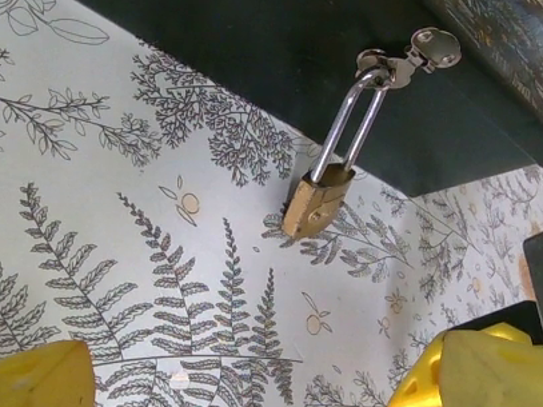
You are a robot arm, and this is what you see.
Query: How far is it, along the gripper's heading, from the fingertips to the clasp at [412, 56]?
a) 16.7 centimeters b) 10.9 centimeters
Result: b
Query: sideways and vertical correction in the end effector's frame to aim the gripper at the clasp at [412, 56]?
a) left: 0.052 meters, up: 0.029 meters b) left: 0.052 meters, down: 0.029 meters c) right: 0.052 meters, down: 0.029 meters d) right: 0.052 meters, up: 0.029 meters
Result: d
